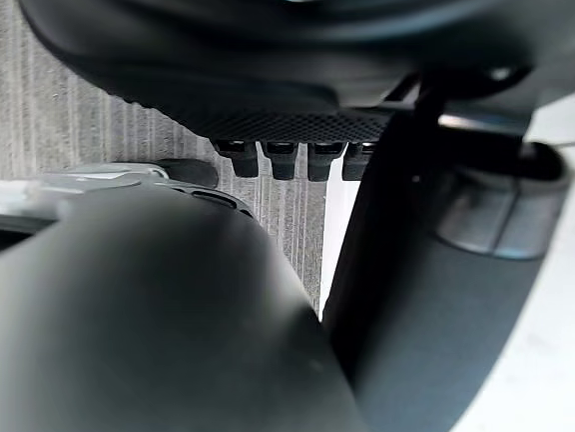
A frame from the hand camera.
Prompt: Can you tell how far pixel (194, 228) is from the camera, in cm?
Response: Around 9.3 cm.

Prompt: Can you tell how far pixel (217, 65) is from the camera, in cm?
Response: Around 4.8 cm.

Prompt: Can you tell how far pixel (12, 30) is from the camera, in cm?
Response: Around 48.7 cm.

